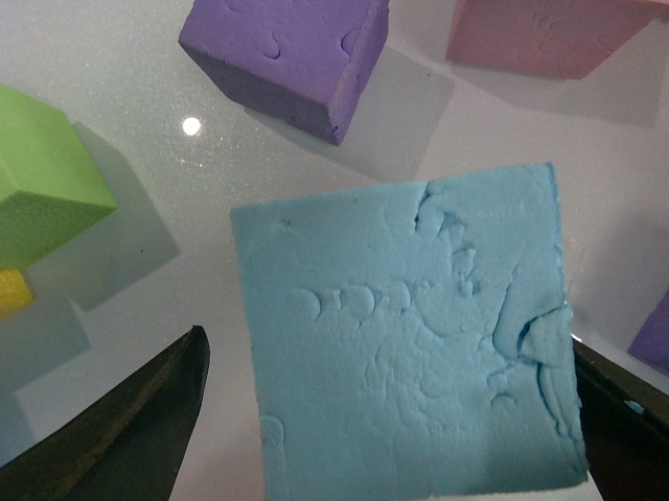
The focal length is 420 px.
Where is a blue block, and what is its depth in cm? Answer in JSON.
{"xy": [418, 343], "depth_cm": 7.6}
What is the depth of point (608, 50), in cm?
16.3
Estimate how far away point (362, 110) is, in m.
0.20
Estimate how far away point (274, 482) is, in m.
0.08
